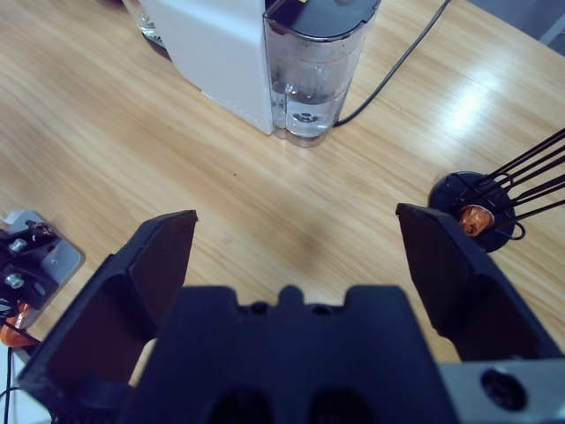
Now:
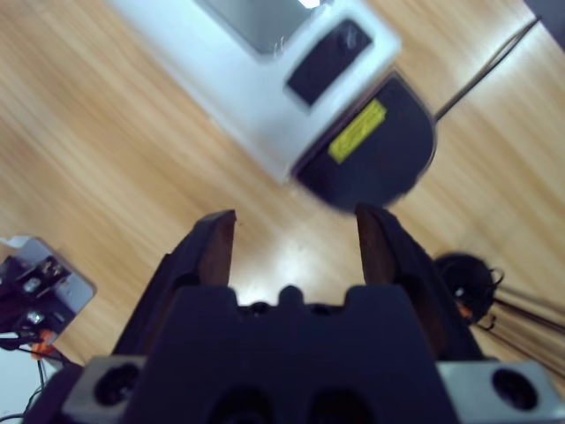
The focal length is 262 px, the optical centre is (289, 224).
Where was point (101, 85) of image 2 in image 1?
[110, 80]
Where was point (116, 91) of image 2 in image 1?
[122, 83]
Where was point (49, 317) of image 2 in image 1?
[29, 288]
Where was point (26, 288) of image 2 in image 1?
[11, 247]
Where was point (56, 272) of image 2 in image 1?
[45, 232]
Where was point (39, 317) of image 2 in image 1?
[18, 281]
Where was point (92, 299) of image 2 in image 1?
[78, 270]
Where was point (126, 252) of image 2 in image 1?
[120, 214]
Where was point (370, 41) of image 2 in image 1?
out of view
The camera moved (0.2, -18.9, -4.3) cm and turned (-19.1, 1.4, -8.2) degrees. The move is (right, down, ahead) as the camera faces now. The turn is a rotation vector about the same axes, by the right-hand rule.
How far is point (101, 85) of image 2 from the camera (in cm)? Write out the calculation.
Same point in image 1: (110, 80)
Lens distortion: small
Corrected for the turn = (110, 80) rotated by (19.1, -1.4, 8.2) degrees = (76, -110)
Disparity in y = -110 - 85 = -195 px
Pixels from centre = -110 - 224 = -334 px
Depth = (focal length * move down - pixels from centre * move ahead) / disparity = (262 * (-18.9) - (-334) * (-4.3)) / (-195) = (-4951.8 - 1436.2) / (-195) = -6388 / (-195) = 32.8 cm
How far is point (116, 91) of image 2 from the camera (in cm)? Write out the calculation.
Same point in image 1: (122, 83)
Lens distortion: small
Corrected for the turn = (122, 83) rotated by (19.1, -1.4, 8.2) degrees = (93, -101)
Disparity in y = -101 - 91 = -192 px
Pixels from centre = -101 - 224 = -325 px
Depth = (focal length * move down - pixels from centre * move ahead) / disparity = (262 * (-18.9) - (-325) * (-4.3)) / (-192) = (-4951.8 - 1397.5) / (-192) = -6349.3 / (-192) = 33.1 cm
